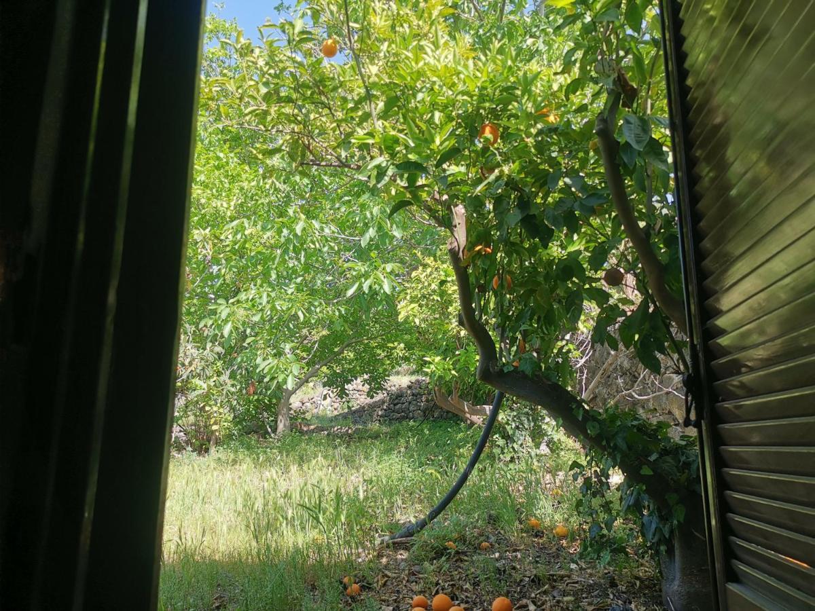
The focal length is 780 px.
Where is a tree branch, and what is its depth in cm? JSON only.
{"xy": [540, 387], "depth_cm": 288.2}
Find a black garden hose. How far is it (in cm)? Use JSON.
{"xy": [458, 482], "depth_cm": 353.4}
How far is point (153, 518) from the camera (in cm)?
130.1
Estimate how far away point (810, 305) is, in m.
1.55
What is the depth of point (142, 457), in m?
1.31
